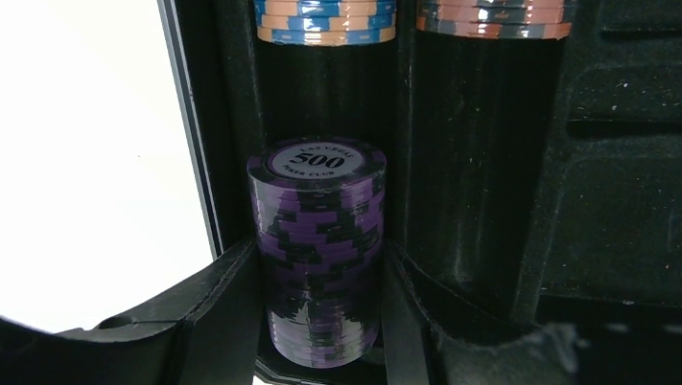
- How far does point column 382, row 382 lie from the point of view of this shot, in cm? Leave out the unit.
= 15.6
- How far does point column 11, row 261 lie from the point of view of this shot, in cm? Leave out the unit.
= 24.1
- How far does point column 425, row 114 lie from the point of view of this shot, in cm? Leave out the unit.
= 13.5
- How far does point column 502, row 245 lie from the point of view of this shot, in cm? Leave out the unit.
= 15.2
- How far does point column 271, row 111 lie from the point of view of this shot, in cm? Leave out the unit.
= 13.3
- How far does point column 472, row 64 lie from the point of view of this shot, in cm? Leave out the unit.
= 13.4
